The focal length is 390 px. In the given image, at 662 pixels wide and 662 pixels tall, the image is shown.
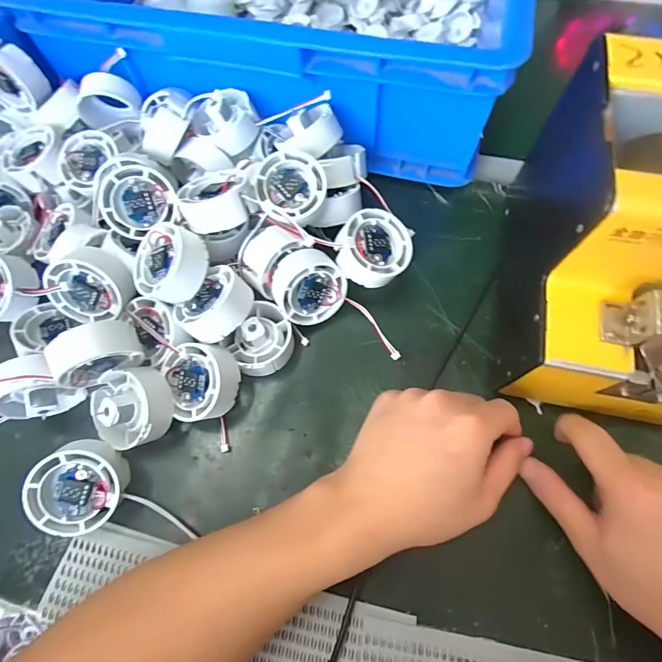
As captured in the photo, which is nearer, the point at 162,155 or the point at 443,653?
the point at 443,653

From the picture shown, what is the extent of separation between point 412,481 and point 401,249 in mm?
168

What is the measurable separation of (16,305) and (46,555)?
0.615ft

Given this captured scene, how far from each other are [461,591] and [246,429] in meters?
0.175

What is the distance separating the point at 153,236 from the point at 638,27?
662 millimetres

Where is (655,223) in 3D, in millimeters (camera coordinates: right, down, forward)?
(151, -50, 184)

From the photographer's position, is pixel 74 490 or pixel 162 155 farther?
pixel 162 155

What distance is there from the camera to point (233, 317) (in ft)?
0.890

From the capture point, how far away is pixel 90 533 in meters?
0.261

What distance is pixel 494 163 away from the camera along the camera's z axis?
38.4 cm

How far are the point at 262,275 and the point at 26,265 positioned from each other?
0.203m

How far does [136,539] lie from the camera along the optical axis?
25.8 centimetres

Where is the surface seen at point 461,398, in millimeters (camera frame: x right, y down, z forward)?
(79, 40, 238)

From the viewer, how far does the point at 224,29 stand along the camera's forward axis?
29.5cm

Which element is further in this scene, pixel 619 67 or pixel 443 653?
pixel 443 653

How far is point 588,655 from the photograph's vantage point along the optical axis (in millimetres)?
231

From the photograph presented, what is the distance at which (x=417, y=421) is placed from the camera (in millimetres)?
220

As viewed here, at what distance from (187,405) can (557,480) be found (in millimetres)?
250

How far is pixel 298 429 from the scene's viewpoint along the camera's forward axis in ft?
0.937

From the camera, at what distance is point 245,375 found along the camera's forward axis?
0.306 m

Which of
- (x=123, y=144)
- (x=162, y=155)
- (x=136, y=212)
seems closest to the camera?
(x=136, y=212)

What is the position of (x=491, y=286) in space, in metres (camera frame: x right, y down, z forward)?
(0.135, -0.037, 0.331)

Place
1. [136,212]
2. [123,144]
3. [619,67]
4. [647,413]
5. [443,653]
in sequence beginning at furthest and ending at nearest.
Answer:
[123,144]
[136,212]
[647,413]
[443,653]
[619,67]
